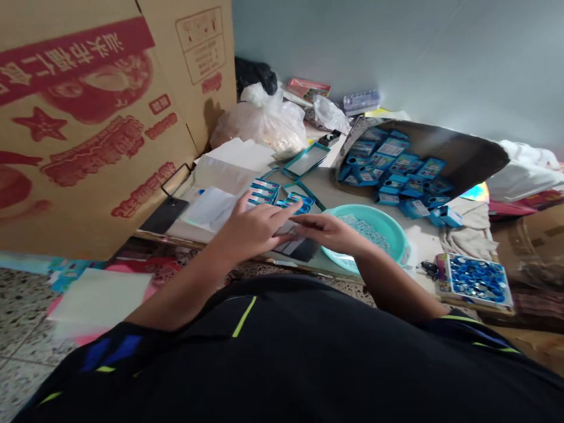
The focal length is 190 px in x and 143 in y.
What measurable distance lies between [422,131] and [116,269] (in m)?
1.42

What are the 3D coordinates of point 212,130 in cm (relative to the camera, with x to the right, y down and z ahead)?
(-27.6, -42.5, 74.4)

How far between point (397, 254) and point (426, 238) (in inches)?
11.77

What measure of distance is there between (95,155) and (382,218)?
32.12 inches

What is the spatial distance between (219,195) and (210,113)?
0.60 metres

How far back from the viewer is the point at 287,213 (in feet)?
0.94

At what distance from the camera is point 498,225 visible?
1.37 m

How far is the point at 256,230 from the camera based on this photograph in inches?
10.50

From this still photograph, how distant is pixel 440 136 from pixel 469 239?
0.59 m

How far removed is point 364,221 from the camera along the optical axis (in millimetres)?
725

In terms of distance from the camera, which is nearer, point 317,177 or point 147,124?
point 147,124

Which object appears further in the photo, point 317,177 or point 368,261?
point 317,177

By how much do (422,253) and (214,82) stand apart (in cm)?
114.9

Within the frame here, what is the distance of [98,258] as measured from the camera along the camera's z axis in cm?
53.1

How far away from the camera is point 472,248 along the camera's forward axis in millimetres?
786

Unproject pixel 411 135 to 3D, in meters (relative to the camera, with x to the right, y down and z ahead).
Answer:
(0.493, -0.386, 0.697)

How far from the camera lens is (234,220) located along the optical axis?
0.28 m

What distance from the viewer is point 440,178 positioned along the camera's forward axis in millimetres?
802

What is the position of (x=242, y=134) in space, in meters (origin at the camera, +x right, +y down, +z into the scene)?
(-0.156, -0.401, 0.736)

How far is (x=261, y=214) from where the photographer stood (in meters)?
0.28

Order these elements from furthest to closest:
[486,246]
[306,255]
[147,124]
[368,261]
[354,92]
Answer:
[354,92], [486,246], [147,124], [306,255], [368,261]

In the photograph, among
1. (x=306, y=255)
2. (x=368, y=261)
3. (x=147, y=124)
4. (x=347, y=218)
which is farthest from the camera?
(x=347, y=218)

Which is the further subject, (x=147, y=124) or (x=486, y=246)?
(x=486, y=246)
